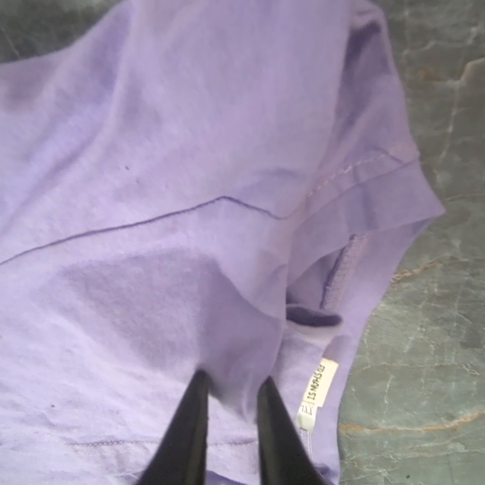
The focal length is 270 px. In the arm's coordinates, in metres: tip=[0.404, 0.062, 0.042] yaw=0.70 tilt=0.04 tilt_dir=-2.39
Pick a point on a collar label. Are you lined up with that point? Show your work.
Collar label: at (319, 391)
Where the gripper would land: (233, 320)
Offset right in the picture ~ 0.044 m
Offset up in the picture ~ -0.041 m
Picture right, in the arm's axes = (cos(yaw), sin(yaw)) = (cos(0.70), sin(0.70)) = (0.765, 0.644)
Picture up, in the arm's axes = (-sin(yaw), cos(yaw)) = (-0.644, 0.765)
Move = offset right * picture right + offset up * picture up = 0.044 * (0.765, 0.644) + (-0.041) * (-0.644, 0.765) = (0.060, -0.003) m
New position = tip + move = (0.404, 0.062) + (0.060, -0.003) = (0.464, 0.059) m
Distance to move = sqrt(0.060**2 + (-0.003)**2) = 0.060 m
Lined up (within 0.02 m)? 0.060 >= 0.02, so no
